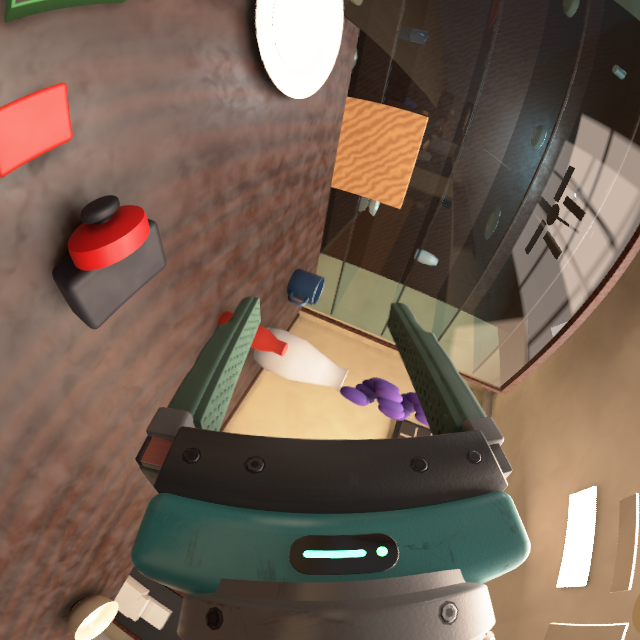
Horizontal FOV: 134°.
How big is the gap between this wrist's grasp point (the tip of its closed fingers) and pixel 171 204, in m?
0.23

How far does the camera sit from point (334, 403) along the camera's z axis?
287.2 centimetres

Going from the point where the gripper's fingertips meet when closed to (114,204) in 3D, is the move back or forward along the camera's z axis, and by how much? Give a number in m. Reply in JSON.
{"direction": "back", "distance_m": 0.030}

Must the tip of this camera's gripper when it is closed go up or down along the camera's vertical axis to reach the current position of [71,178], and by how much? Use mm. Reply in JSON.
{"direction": "up", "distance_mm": 106}

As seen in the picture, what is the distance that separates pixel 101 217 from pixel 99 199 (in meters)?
0.03

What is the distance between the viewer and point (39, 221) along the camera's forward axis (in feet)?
0.39

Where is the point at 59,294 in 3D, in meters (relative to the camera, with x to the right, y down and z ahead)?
(-0.227, -0.022, 0.160)

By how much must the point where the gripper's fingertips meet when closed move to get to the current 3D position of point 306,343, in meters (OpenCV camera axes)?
(-0.038, 0.065, 0.531)

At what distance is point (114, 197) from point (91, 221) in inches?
0.98

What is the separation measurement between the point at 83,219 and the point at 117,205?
27mm

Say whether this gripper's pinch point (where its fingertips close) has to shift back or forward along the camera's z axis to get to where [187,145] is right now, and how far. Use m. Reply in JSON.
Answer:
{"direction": "forward", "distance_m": 0.062}

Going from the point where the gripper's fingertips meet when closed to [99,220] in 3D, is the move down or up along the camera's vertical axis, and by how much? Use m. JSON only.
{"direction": "up", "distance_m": 0.062}

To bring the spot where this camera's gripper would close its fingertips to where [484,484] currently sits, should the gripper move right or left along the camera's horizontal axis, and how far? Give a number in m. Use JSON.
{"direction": "right", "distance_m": 0.034}

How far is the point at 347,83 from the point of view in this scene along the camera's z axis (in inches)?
19.29

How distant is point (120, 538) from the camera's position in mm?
304

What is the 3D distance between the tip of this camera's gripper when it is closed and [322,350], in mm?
3172

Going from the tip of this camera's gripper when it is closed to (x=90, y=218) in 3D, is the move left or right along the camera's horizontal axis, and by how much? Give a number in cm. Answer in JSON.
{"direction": "left", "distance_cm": 15.7}

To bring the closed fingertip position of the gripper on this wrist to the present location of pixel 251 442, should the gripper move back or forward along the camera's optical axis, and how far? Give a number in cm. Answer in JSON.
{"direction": "back", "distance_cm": 11.0}

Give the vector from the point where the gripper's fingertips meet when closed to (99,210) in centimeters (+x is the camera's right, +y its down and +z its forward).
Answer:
(-15.0, -6.8, -3.9)

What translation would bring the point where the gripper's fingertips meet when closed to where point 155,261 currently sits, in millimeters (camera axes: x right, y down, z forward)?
(-153, -48, 45)
